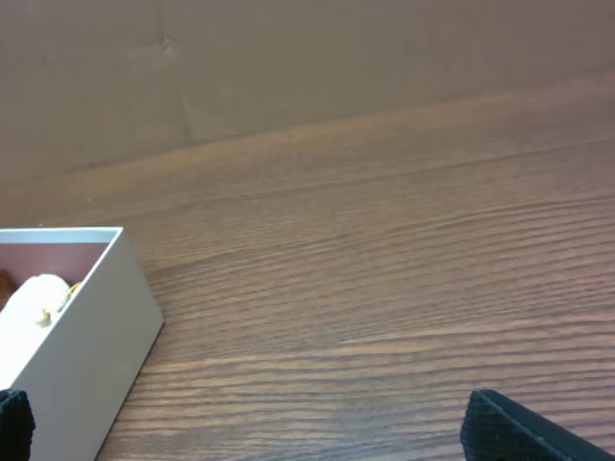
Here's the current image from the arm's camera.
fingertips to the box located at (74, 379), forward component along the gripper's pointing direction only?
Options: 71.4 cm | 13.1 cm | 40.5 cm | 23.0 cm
13.1 cm
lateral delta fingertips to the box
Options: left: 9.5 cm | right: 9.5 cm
left: 9.5 cm
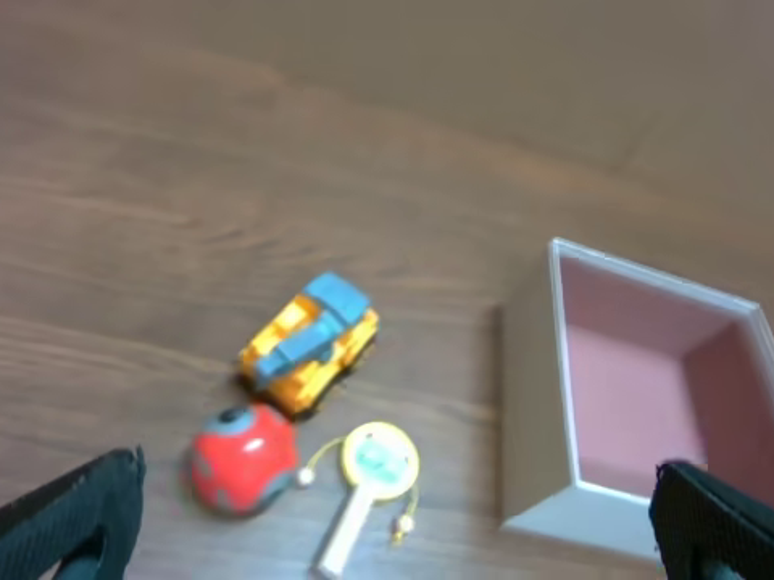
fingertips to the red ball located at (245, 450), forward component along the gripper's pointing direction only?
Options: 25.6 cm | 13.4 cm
13.4 cm
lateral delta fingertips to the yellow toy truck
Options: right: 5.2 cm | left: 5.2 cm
left: 5.2 cm
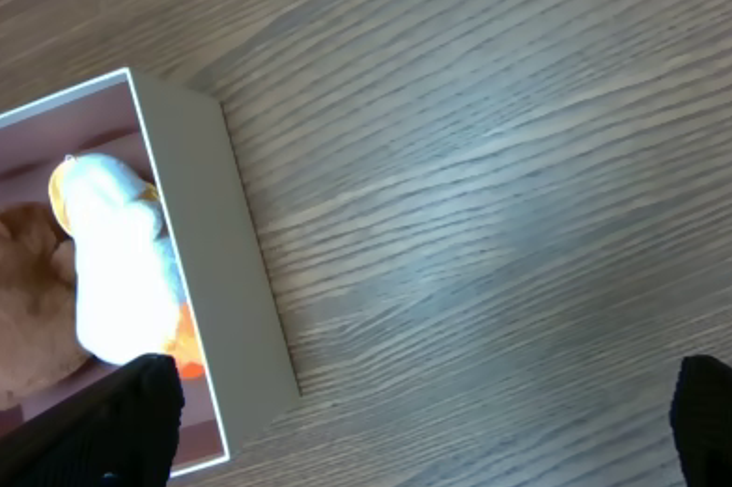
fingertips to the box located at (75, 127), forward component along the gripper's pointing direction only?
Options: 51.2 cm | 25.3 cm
25.3 cm
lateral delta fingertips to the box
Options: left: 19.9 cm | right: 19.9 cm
left: 19.9 cm
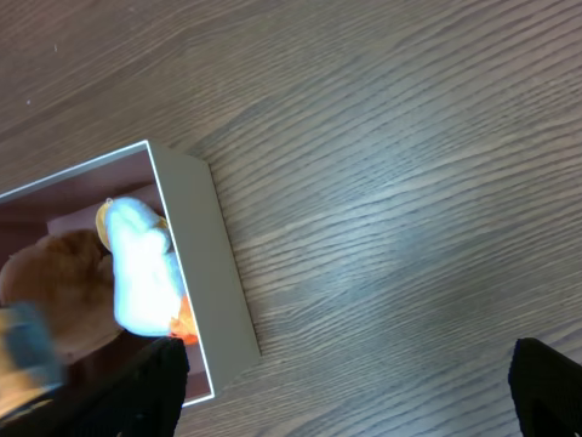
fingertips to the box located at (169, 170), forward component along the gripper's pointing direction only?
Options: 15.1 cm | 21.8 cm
21.8 cm
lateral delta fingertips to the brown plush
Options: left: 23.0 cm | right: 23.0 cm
left: 23.0 cm
